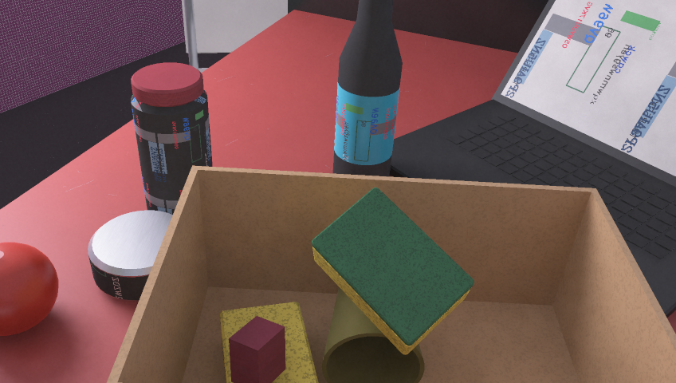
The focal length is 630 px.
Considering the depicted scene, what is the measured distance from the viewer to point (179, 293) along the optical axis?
42.8cm

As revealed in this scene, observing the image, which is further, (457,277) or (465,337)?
(465,337)

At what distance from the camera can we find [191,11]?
1.89 meters

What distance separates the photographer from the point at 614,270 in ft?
1.38

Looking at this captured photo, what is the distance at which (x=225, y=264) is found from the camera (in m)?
0.52

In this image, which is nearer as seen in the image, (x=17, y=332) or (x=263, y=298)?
(x=17, y=332)

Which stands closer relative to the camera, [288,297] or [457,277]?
[457,277]

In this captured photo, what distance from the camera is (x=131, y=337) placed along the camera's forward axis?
1.084 feet

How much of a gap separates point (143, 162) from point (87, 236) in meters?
0.09

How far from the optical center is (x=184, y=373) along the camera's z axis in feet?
1.50

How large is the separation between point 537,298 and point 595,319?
8.3 centimetres

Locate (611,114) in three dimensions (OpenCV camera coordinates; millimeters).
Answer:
(317, -89, 732)

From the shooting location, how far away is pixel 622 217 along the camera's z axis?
2.055ft

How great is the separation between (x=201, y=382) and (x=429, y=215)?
207mm

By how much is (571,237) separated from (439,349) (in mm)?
134

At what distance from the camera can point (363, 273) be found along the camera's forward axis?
0.39 metres

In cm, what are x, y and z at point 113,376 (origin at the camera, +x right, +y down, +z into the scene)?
(-11.0, 9.1, 31.0)
